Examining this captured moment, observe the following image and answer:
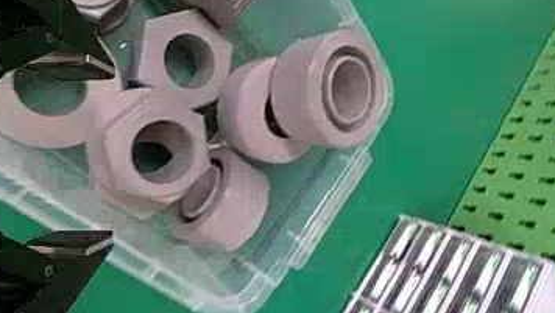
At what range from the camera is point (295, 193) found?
0.340m

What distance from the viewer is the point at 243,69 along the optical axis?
30.7cm

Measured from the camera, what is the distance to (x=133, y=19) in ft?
1.050

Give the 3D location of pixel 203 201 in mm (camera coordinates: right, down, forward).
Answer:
(-69, 42, 309)

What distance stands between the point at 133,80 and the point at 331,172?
0.202 m

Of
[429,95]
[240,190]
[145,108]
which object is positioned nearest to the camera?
[145,108]

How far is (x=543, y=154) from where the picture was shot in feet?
2.257

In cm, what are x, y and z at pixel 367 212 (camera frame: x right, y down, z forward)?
(14.7, 9.3, 56.6)

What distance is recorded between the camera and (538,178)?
0.664 m

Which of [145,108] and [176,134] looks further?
[176,134]

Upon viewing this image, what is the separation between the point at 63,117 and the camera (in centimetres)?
25.1

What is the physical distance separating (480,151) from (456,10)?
30.7 cm

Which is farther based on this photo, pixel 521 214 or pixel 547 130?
pixel 547 130

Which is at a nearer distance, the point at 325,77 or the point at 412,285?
the point at 325,77

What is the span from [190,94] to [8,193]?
0.170 m

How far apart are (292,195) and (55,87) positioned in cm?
24.1

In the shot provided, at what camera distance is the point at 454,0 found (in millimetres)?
627

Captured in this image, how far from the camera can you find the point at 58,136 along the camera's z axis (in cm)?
25.1

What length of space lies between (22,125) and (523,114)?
2.983 ft

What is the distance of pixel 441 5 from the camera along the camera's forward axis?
23.89 inches

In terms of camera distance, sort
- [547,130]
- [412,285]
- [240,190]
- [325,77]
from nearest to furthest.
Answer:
[325,77] → [240,190] → [412,285] → [547,130]

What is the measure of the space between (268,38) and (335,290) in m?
0.401

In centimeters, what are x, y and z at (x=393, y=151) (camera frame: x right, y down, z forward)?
(19.6, -0.8, 58.4)
